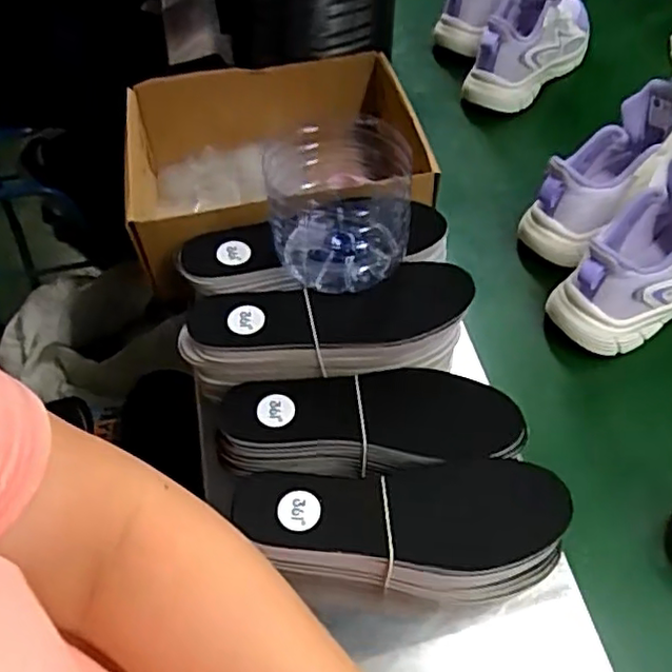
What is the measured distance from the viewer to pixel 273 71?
687 millimetres

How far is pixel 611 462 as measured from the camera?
540 mm

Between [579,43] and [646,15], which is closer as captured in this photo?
[579,43]

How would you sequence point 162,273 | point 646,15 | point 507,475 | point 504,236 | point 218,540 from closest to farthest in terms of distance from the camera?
point 218,540, point 507,475, point 162,273, point 504,236, point 646,15

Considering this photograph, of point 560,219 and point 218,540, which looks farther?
point 560,219

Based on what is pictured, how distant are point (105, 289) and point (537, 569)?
4.409ft

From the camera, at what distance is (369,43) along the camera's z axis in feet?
2.347

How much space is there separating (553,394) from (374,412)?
0.191m

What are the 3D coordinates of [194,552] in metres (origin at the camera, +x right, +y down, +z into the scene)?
(-0.059, 0.090, 0.281)

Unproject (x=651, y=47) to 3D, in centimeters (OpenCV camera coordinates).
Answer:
(52.2, -47.7, 111.4)

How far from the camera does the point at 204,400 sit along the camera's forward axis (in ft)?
1.765

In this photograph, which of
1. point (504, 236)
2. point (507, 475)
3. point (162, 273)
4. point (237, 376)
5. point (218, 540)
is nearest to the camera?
point (218, 540)

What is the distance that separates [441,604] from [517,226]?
0.401 m

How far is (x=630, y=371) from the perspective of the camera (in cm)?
59.6

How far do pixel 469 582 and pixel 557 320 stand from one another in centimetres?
27.4

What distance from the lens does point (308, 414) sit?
1.602ft

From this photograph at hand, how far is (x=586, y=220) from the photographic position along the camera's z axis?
637 mm

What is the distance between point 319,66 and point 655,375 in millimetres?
446

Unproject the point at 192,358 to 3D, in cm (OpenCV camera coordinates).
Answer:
(-10.6, 1.7, 49.7)

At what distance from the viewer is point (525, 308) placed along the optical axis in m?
0.663

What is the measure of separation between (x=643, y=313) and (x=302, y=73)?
0.402 meters

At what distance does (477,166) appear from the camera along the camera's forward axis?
2.593 ft
